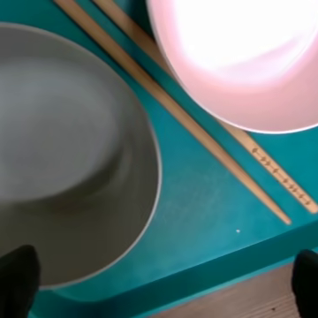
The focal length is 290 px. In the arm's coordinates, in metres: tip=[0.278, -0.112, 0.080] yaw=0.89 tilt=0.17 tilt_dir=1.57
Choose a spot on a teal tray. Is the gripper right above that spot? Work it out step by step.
Teal tray: at (210, 203)
Going straight down, the gripper lands at: (152, 199)
Offset right in the picture: about 0.043 m
Offset up in the picture: about -0.029 m
Picture right, in the arm's axes = (cos(yaw), sin(yaw)) = (cos(0.89), sin(0.89)) = (0.629, 0.777)
Picture up, in the arm's axes = (-sin(yaw), cos(yaw)) = (-0.777, 0.629)
Move = offset right * picture right + offset up * picture up = 0.043 * (0.629, 0.777) + (-0.029) * (-0.777, 0.629) = (0.050, 0.015) m
Target = tip + move = (0.278, -0.112) + (0.050, 0.015) = (0.328, -0.097) m
Length of the move = sqrt(0.050^2 + 0.015^2) = 0.052 m
Lined up (within 0.02 m)? 0.052 >= 0.02, so no
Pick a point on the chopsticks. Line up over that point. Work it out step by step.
Chopsticks: at (184, 119)
Going straight down, the gripper lands at: (152, 199)
Offset right in the picture: about 0.022 m
Offset up in the picture: about 0.028 m
Picture right, in the arm's axes = (cos(yaw), sin(yaw)) = (cos(0.89), sin(0.89)) = (0.629, 0.777)
Picture up, in the arm's axes = (-sin(yaw), cos(yaw)) = (-0.777, 0.629)
Move = offset right * picture right + offset up * picture up = 0.022 * (0.629, 0.777) + 0.028 * (-0.777, 0.629) = (-0.008, 0.035) m
Target = tip + move = (0.278, -0.112) + (-0.008, 0.035) = (0.270, -0.077) m
Length of the move = sqrt((-0.008)^2 + 0.035^2) = 0.036 m
Already lined up (within 0.02 m)? 0.036 >= 0.02, so no
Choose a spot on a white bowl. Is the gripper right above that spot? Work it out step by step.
White bowl: at (16, 151)
Going straight down, the gripper lands at: (152, 199)
Offset right in the picture: about -0.075 m
Offset up in the picture: about 0.011 m
Picture right, in the arm's axes = (cos(yaw), sin(yaw)) = (cos(0.89), sin(0.89)) = (0.629, 0.777)
Picture up, in the arm's axes = (-sin(yaw), cos(yaw)) = (-0.777, 0.629)
Move = offset right * picture right + offset up * picture up = -0.075 * (0.629, 0.777) + 0.011 * (-0.777, 0.629) = (-0.056, -0.051) m
Target = tip + move = (0.278, -0.112) + (-0.056, -0.051) = (0.222, -0.163) m
Length of the move = sqrt((-0.056)^2 + (-0.051)^2) = 0.076 m
Lined up (within 0.02 m)? 0.076 >= 0.02, so no
